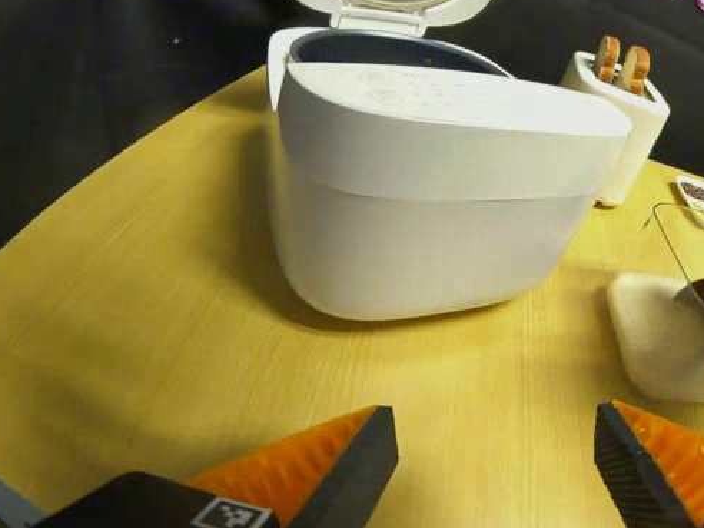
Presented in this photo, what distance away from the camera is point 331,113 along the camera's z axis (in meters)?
0.20

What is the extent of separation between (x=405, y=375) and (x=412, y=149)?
0.17 metres

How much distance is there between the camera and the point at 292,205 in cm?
25.8

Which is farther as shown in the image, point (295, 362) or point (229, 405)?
point (295, 362)

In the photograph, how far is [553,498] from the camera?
0.748 ft

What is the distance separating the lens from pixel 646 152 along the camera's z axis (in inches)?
17.20

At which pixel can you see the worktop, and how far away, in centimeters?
[145, 325], 30.2 centimeters

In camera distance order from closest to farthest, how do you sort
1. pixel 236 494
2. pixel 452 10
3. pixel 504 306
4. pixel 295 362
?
pixel 236 494
pixel 295 362
pixel 504 306
pixel 452 10

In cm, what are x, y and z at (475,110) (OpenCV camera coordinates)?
(5.8, -8.4, 20.4)

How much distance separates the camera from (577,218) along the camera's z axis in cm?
27.4

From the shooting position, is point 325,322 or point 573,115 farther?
point 325,322

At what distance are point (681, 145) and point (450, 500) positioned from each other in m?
0.81

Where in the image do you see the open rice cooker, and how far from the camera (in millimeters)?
(431, 183), 220 millimeters

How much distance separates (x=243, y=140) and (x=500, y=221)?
0.35 m

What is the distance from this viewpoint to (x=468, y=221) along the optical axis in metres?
0.25

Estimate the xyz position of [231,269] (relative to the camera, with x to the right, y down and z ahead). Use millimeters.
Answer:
(-97, 7, 356)

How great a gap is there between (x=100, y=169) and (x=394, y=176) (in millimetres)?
361

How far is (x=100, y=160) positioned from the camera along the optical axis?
0.82m

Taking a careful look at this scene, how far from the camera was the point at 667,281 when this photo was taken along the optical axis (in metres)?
0.36
